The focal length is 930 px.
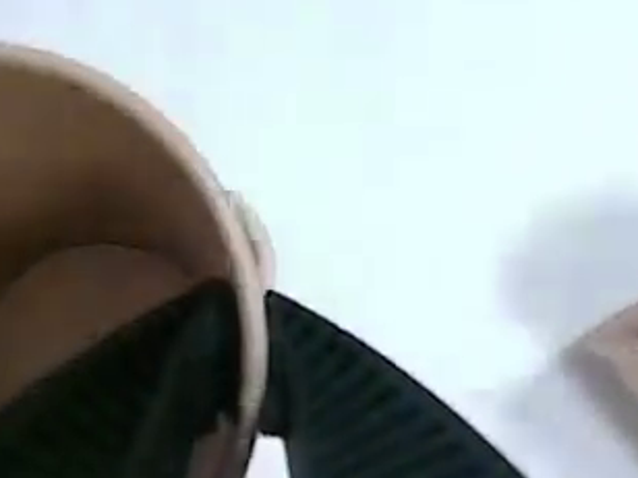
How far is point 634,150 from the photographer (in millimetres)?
345

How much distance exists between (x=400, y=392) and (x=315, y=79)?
0.803 ft

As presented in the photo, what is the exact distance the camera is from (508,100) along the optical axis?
347mm

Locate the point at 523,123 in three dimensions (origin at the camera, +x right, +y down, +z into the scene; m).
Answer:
(0.075, -0.043, 0.345)

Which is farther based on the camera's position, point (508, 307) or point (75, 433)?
point (508, 307)

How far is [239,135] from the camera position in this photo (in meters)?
0.335

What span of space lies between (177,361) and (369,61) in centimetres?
25.0

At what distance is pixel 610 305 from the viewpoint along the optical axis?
0.327 metres

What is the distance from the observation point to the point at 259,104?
339 mm

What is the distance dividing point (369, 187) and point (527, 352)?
0.077 metres

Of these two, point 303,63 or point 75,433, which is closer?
point 75,433

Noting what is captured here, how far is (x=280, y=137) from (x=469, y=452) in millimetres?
244

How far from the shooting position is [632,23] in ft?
1.185

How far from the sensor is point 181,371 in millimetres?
113

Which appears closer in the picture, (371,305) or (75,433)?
(75,433)

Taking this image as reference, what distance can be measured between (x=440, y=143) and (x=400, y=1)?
61 mm

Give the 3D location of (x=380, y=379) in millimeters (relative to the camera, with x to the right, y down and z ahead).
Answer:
(7, 17, 114)

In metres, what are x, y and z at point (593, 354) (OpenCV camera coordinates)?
(0.092, 0.038, 0.321)

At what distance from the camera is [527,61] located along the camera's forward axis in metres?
0.353

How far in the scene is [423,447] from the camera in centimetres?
10.2

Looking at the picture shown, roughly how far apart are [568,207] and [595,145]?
2.7 cm
